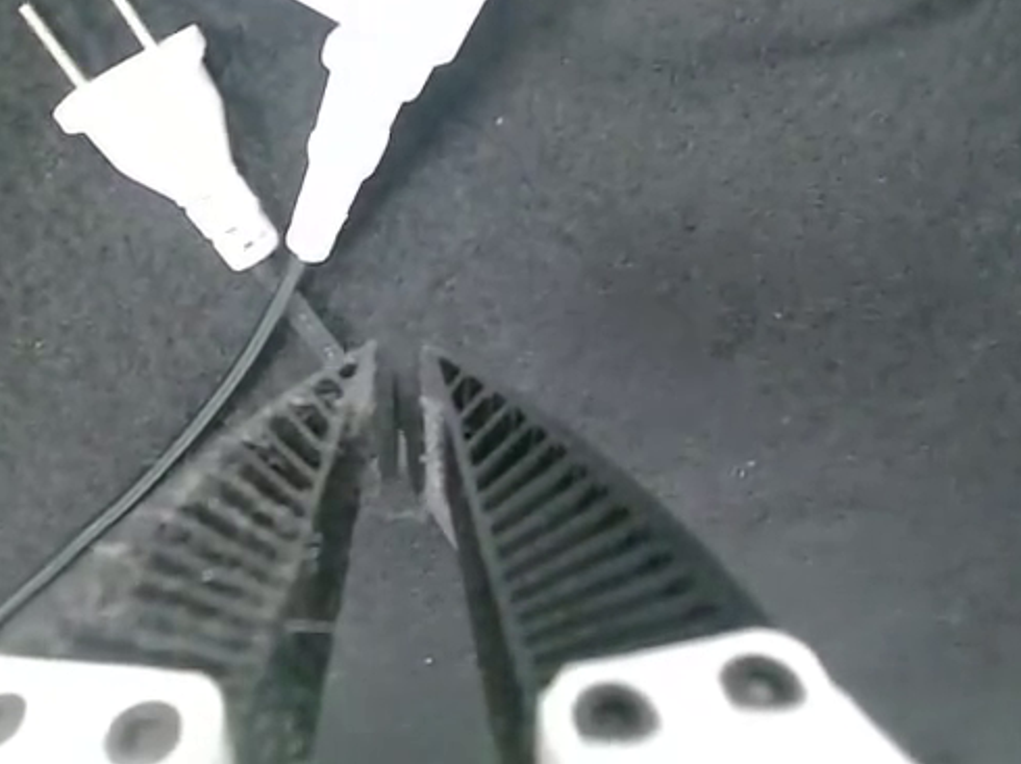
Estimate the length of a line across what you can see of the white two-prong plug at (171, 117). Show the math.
Actual span ≈ 2.2 cm
Opposite edges: (96, 146), (221, 99)
Span in the image = √((221 − 96)² + (146 − 99)²) = 134 px
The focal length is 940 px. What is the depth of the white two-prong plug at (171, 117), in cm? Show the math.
Depth = focal length × actual span / span in the image = 940 × 2.2 / 134 = 15.4 cm
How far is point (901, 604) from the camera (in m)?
0.201
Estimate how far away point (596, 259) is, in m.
0.169
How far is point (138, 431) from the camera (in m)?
0.177
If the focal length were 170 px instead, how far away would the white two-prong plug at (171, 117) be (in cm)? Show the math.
Depth = focal length × actual span / span in the image = 170 × 2.2 / 134 = 2.8 cm
